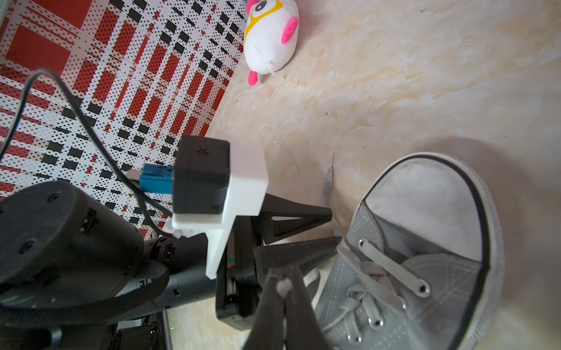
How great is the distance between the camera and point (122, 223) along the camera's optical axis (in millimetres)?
131

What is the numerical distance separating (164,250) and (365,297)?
156 millimetres

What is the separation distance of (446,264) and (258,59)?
0.36 m

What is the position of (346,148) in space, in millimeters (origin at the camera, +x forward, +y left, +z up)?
(225, -73, 25)

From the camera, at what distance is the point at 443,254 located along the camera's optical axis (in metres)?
0.11

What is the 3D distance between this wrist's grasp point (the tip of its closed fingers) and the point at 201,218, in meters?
0.05

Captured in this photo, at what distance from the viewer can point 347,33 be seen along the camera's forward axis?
0.28 meters

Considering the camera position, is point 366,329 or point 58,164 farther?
point 58,164

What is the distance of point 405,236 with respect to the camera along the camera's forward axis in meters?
0.12

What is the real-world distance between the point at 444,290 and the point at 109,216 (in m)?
0.20

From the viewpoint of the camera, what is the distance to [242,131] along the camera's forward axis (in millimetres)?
414

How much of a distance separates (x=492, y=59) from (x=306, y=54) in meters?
0.24

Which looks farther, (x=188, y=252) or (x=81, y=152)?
(x=81, y=152)

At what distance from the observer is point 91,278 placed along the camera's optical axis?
11.6 cm

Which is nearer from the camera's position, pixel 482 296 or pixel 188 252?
pixel 482 296

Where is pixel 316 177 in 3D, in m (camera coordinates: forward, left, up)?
(0.241, -0.042, -0.006)

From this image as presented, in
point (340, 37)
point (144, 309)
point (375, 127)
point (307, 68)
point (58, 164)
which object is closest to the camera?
point (144, 309)

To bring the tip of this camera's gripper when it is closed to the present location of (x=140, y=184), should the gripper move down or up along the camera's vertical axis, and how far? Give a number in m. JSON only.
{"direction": "up", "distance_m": 0.045}

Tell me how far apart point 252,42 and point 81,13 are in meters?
0.39

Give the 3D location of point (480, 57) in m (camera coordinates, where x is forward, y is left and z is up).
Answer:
(0.162, -0.165, 0.088)

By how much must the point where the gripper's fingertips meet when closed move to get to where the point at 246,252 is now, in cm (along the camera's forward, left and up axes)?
(5.1, 2.7, -0.5)

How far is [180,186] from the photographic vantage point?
0.291 ft

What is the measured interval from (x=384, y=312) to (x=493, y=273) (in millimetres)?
57

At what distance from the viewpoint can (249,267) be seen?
0.14m

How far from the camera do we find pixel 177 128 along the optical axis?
0.58m

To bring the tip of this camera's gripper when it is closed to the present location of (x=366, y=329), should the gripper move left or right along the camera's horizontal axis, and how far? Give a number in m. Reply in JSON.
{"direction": "right", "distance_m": 0.051}

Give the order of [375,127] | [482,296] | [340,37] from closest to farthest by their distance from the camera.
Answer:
1. [482,296]
2. [375,127]
3. [340,37]
